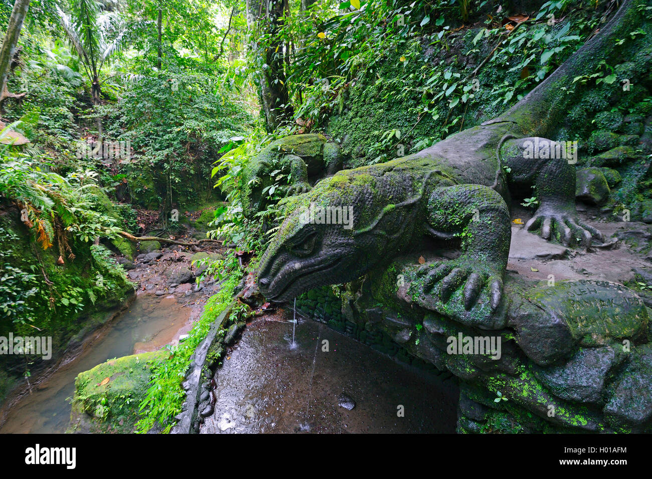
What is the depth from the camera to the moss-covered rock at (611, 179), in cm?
326.4
